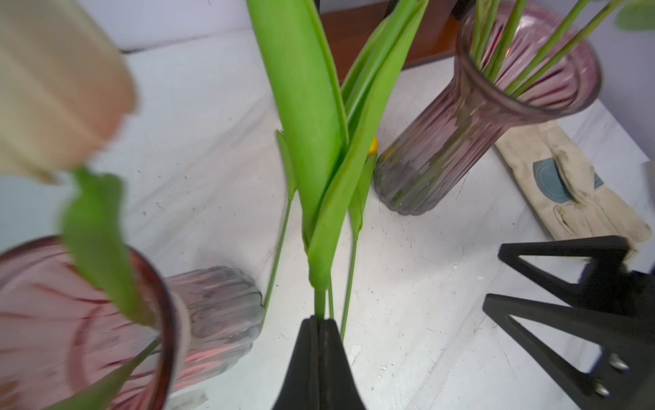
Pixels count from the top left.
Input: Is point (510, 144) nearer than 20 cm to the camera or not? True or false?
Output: False
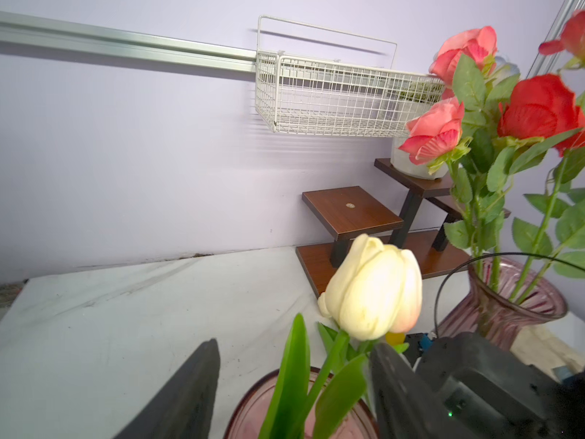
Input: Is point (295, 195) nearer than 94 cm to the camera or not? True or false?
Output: True
